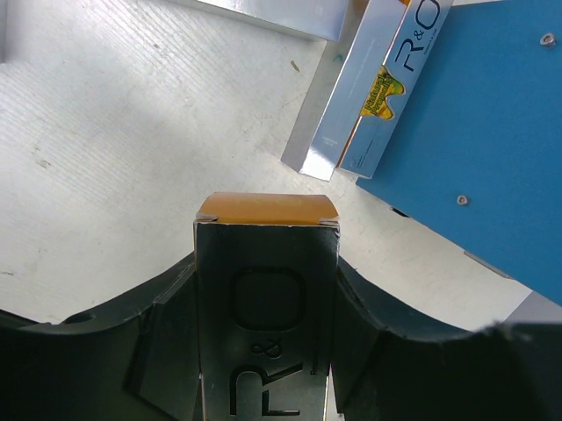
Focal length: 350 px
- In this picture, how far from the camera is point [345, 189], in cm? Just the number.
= 40.6
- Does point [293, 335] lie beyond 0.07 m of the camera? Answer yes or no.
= Yes.
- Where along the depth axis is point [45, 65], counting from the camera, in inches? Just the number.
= 9.8
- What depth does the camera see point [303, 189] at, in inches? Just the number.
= 15.1
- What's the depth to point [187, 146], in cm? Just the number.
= 31.4
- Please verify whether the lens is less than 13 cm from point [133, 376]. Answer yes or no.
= Yes.
